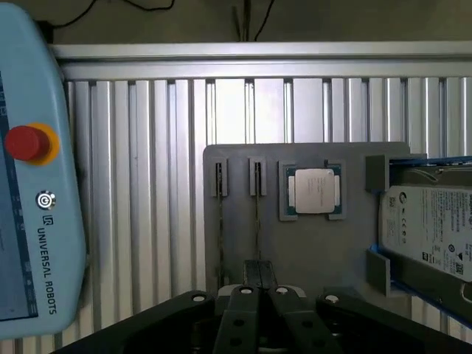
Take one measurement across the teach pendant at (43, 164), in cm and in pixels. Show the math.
Actual span ≈ 26.8 cm
Edges: (43, 39), (43, 334)
Apparent span = 334 − 39 = 295 px
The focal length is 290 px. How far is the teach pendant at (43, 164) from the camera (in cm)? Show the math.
Distance = focal length × actual span / apparent span = 290 × 26.8 / 295 = 26.3 cm
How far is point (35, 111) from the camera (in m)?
0.251
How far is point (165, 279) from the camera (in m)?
0.296
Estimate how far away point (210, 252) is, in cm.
29.0
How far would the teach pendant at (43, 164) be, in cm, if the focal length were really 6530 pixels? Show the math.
Distance = focal length × actual span / apparent span = 6530 × 26.8 / 295 = 593.2 cm
